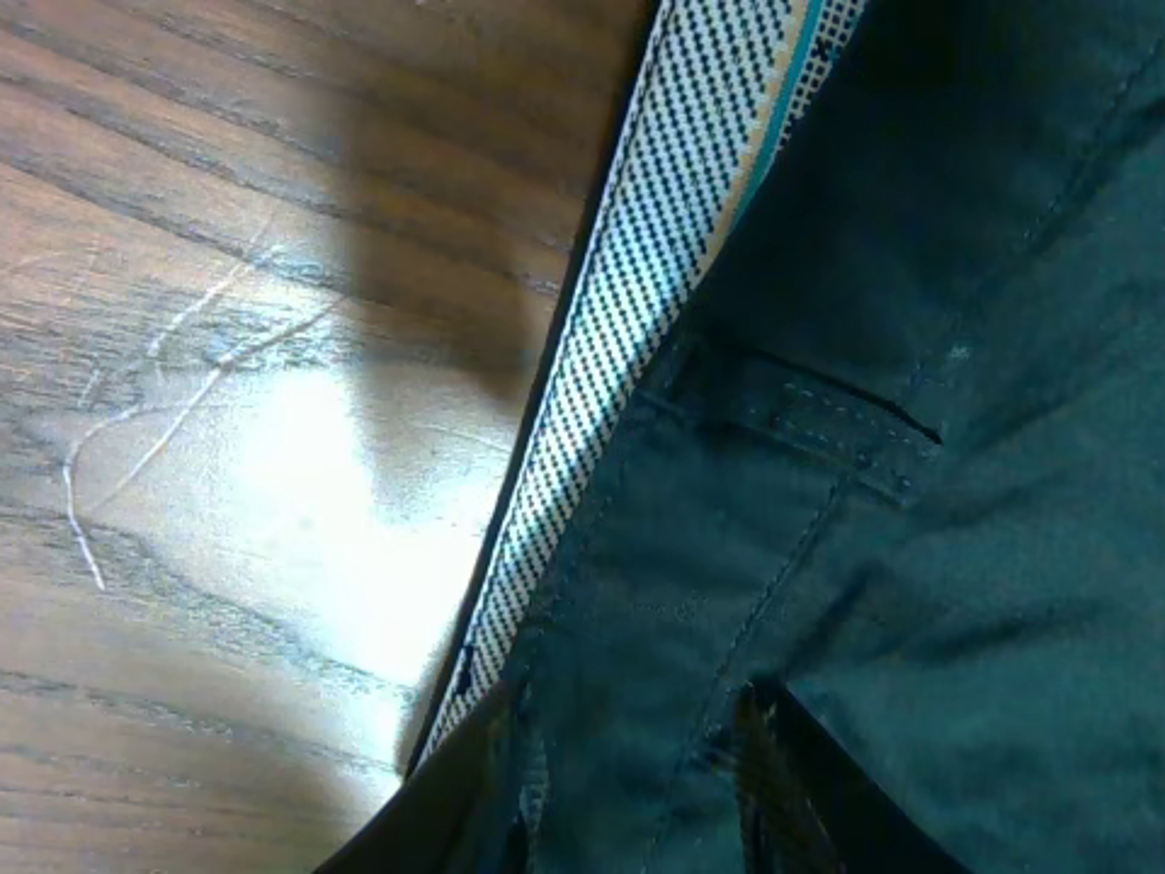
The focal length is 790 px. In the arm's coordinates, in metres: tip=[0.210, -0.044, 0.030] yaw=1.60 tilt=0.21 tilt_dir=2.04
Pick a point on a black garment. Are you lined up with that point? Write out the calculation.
Black garment: pixel (998, 498)
Where the gripper would land: (588, 546)
Offset right in the picture ≈ 0.074 m
Offset up in the picture ≈ 0.005 m
Picture right, in the arm's axes = (cos(yaw), sin(yaw)) = (cos(1.60), sin(1.60)) = (-0.029, 1.000)
Picture up, in the arm's axes = (-sin(yaw), cos(yaw)) = (-1.000, -0.029)
Move = offset right × picture right + offset up × picture up = 0.074 × (-0.029, 1.000) + 0.005 × (-1.000, -0.029) = (-0.007, 0.074) m
New position = tip + move = (0.210, -0.044) + (-0.007, 0.074) = (0.203, 0.030) m
Distance to move = √((-0.007)² + 0.074²) = 0.074 m
Lined up (within 0.02 m)? 0.074 ≥ 0.02, so no
